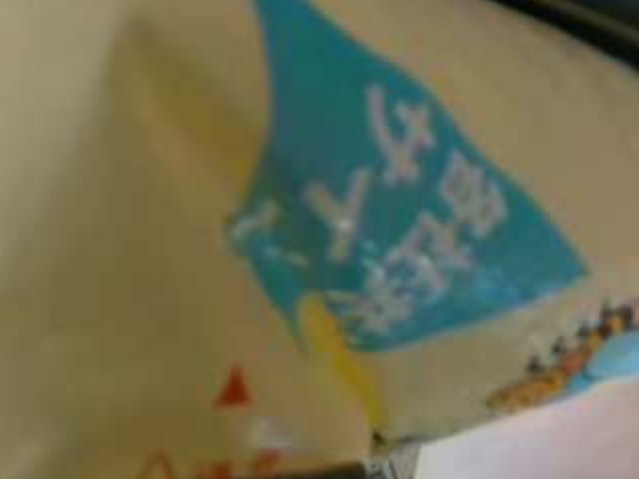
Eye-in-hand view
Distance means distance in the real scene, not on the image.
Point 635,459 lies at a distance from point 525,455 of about 2.3 cm.
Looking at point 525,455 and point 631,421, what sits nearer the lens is point 631,421.
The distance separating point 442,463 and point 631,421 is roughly 5.6 cm.
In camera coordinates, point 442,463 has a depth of 18.4 cm.
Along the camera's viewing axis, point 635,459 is 15.4 cm out.
